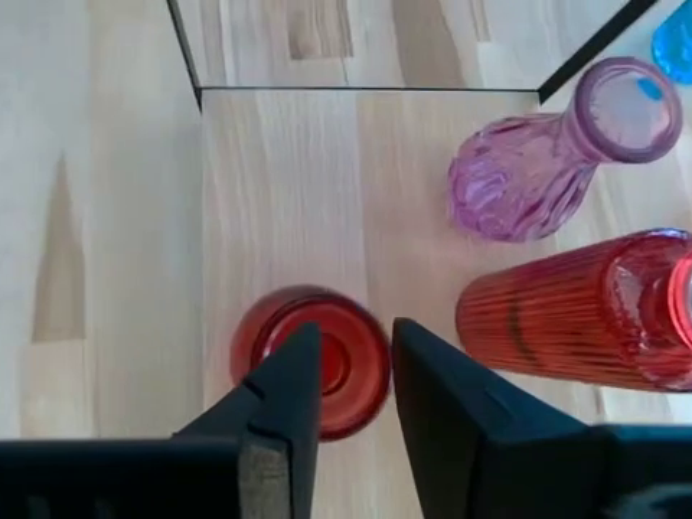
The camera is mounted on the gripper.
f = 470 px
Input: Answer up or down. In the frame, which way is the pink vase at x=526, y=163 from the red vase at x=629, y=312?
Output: Up.
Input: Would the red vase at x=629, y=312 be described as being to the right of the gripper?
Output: Yes.
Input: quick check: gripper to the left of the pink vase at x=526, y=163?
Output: Yes.
